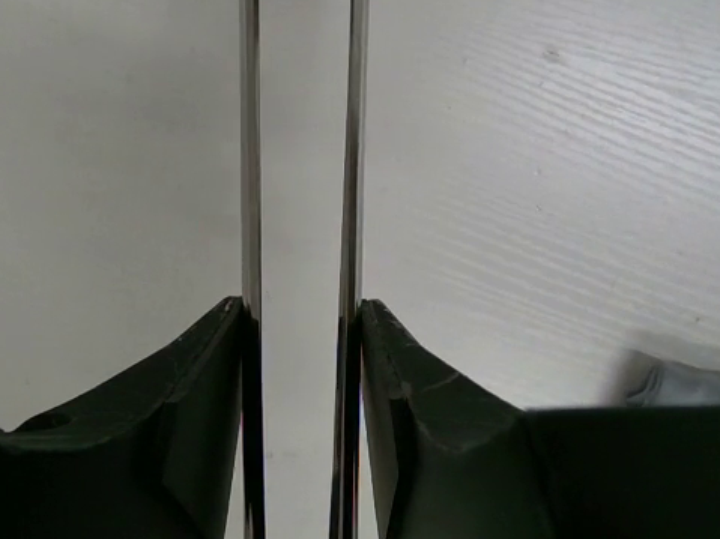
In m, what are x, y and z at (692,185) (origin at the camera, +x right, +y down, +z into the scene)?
(0.120, -0.031, 0.219)

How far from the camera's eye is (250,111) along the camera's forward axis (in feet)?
0.711

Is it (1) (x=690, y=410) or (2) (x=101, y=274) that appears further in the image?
(2) (x=101, y=274)

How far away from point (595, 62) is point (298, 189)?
0.116 meters

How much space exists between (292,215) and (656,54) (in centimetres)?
14.1

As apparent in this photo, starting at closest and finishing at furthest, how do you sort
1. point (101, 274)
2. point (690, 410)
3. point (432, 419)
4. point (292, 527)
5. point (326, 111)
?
point (690, 410)
point (432, 419)
point (326, 111)
point (101, 274)
point (292, 527)

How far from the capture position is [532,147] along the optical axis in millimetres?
217

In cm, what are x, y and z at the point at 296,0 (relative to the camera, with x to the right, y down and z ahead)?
(-2.3, -9.7, 20.6)

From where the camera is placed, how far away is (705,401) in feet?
0.739

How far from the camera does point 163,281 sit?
0.236 metres

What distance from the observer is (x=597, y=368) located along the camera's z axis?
239mm

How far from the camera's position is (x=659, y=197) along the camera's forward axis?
0.220m

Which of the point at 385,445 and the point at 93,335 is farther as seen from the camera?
the point at 93,335

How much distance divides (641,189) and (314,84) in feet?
0.412

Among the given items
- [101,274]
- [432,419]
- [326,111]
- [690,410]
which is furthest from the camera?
[101,274]

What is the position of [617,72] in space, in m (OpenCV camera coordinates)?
(0.090, -0.069, 0.209)

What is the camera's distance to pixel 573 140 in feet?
0.708

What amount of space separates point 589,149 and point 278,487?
0.188 m

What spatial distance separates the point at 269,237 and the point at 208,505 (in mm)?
138

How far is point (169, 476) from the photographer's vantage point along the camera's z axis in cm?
7.8

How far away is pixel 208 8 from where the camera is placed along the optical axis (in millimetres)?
207

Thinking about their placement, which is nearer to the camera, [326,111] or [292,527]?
[326,111]
